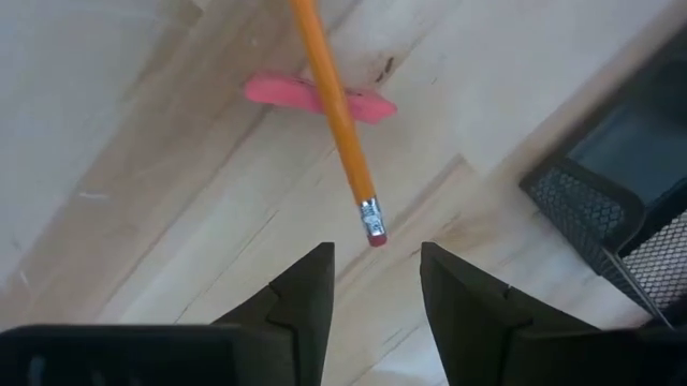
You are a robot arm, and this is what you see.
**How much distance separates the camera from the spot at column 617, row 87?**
6.3 in

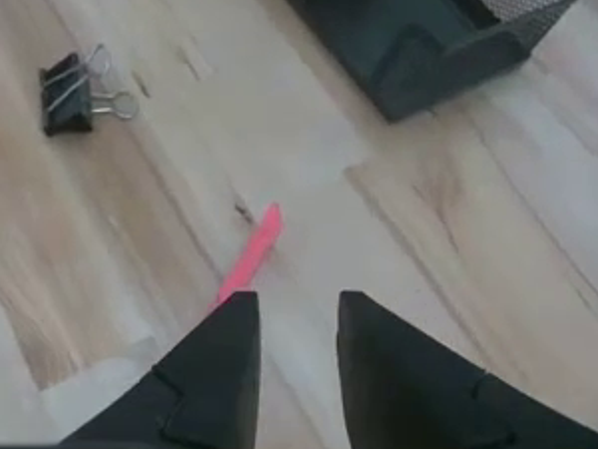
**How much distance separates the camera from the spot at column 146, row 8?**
12.2 in

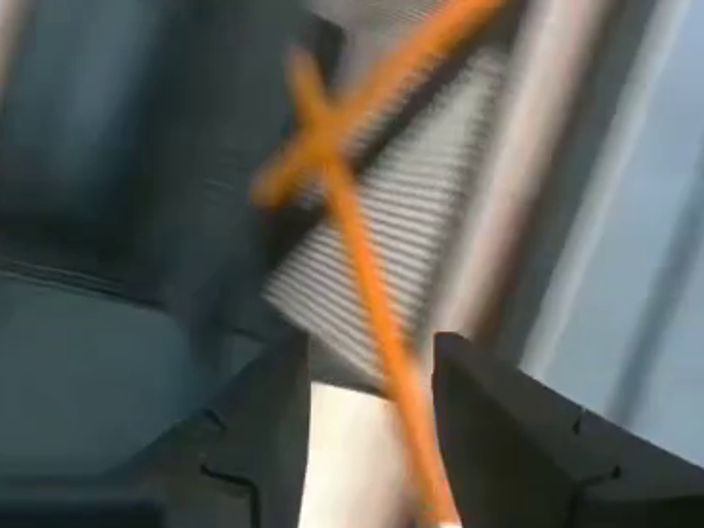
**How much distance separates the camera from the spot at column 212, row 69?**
7.3 in

